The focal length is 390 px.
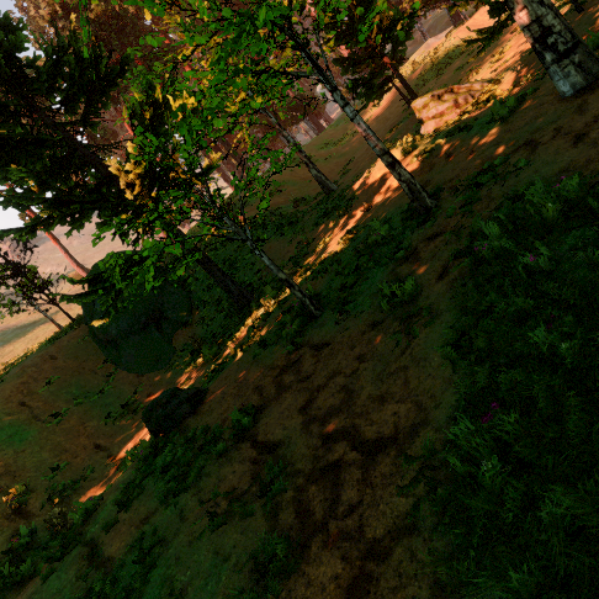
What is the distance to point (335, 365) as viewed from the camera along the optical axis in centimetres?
670

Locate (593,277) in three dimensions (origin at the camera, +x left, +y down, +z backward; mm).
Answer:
(-2931, -228, -3867)

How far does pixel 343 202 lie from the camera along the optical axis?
14616mm

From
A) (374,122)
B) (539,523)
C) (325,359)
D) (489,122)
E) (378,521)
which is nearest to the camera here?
(539,523)

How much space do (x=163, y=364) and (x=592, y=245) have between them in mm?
14360

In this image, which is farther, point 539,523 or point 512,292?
point 512,292

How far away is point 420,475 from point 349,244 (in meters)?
7.40

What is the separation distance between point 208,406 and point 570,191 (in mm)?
7482

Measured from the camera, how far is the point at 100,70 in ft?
36.4

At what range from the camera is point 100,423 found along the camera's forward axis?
13.9 metres

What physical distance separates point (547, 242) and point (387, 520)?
3639mm

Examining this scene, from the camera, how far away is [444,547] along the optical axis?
3222 millimetres

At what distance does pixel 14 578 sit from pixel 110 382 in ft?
22.5

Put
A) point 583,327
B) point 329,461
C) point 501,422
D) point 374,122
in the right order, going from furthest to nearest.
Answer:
point 374,122 → point 329,461 → point 583,327 → point 501,422

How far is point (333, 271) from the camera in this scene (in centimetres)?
987

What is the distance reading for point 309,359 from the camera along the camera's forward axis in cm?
754

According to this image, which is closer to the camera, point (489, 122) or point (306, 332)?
point (306, 332)

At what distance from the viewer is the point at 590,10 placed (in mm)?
11269

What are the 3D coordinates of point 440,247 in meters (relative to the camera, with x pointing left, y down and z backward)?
(-2.51, -0.95, -6.89)

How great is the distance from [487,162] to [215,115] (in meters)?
5.36

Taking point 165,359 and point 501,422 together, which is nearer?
point 501,422

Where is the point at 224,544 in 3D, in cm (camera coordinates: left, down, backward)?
(92, 300, -524)

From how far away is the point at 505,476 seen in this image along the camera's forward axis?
3.18 meters
